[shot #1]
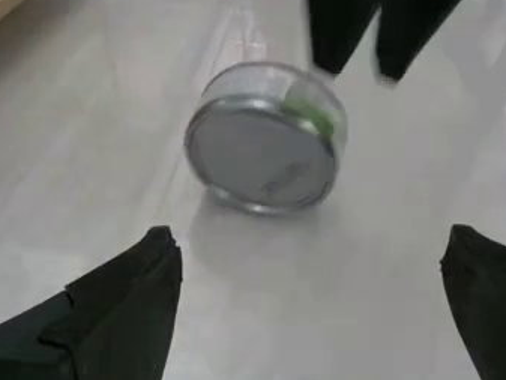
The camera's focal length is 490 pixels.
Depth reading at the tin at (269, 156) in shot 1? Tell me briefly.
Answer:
Depth: 0.255 meters.
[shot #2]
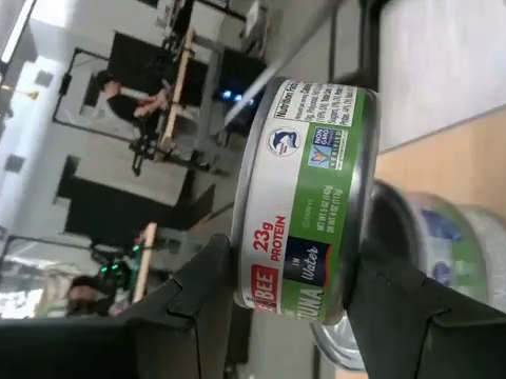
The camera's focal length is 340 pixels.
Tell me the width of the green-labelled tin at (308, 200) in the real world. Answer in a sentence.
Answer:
I'd say 0.034 meters.
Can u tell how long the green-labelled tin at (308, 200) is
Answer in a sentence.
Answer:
That's around 0.068 meters.
